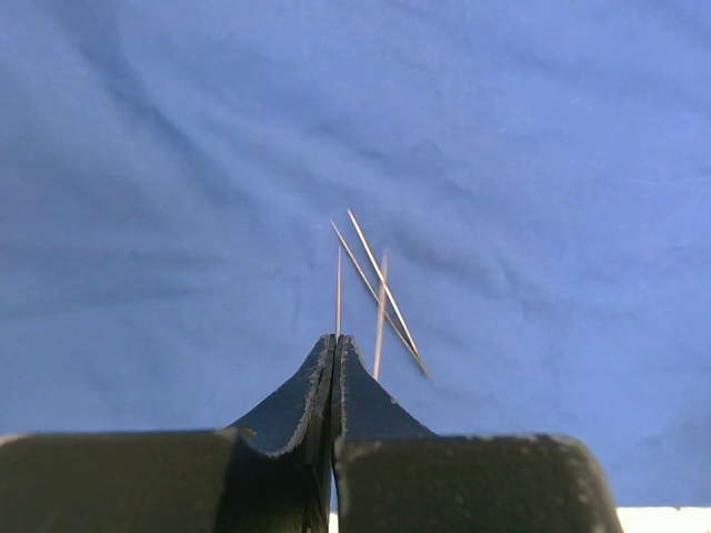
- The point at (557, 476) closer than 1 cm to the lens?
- nope
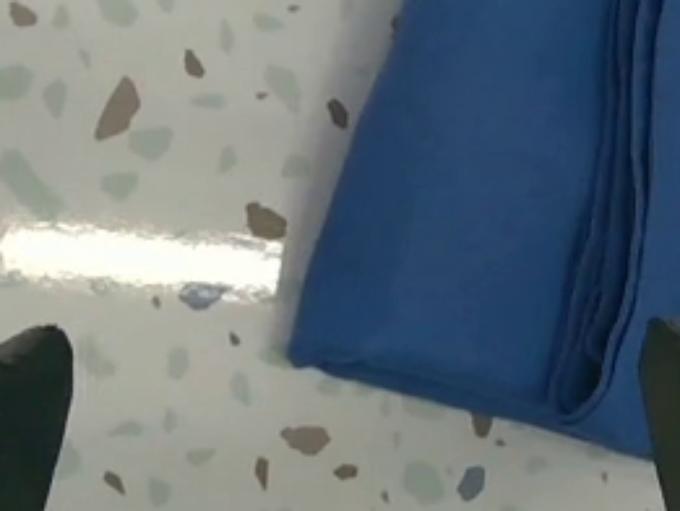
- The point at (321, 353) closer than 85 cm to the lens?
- yep
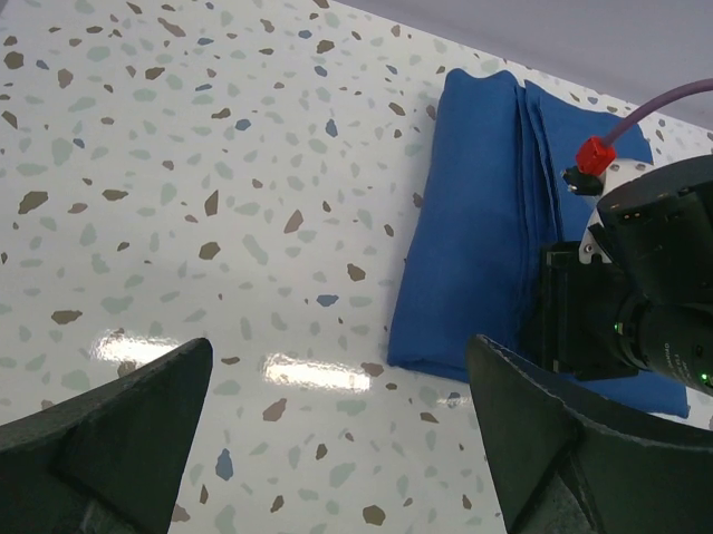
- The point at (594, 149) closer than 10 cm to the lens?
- nope
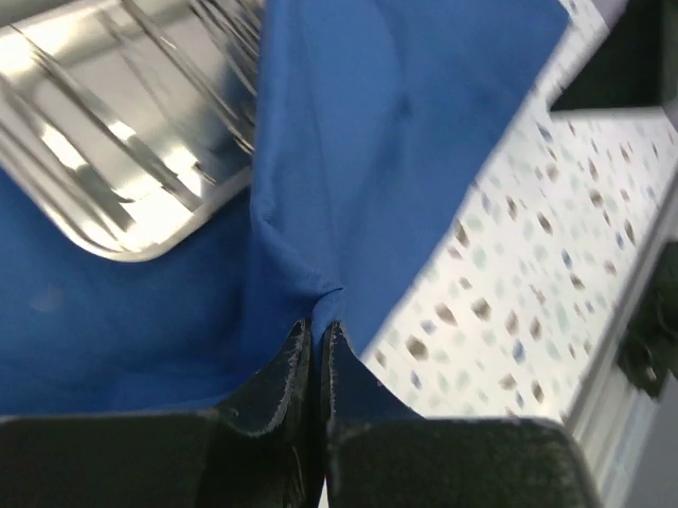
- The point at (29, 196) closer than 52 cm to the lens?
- yep
